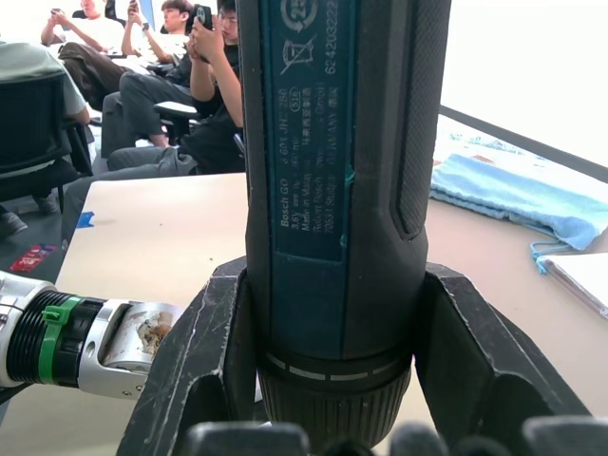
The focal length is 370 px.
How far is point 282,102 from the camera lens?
0.197ft

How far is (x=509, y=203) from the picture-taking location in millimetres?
592

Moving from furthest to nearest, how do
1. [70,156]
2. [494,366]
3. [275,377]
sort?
1. [70,156]
2. [275,377]
3. [494,366]

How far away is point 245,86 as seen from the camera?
0.06 meters

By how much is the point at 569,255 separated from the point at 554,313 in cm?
15.7

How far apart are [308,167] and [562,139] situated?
929 millimetres

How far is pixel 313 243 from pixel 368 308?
1.7 centimetres

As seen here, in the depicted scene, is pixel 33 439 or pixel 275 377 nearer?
pixel 275 377

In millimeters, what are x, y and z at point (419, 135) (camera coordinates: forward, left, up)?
(61, -19, 15)

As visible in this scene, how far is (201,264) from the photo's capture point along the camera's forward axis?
0.42 meters

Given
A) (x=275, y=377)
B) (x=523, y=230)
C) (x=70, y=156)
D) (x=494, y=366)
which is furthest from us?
(x=70, y=156)

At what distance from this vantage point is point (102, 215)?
19.30 inches

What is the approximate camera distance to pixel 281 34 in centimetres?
5.8

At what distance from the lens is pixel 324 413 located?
0.260ft

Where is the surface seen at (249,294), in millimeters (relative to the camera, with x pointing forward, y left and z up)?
(78, 12, -15)

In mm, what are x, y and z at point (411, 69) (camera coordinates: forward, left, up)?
(58, -17, 24)

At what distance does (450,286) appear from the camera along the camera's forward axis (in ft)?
0.24

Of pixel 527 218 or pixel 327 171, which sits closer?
pixel 327 171

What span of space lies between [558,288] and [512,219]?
163mm

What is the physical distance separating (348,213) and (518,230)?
1.951 ft

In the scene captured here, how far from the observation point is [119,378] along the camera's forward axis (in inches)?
8.30

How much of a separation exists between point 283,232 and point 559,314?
0.45 m

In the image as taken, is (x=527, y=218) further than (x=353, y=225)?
Yes
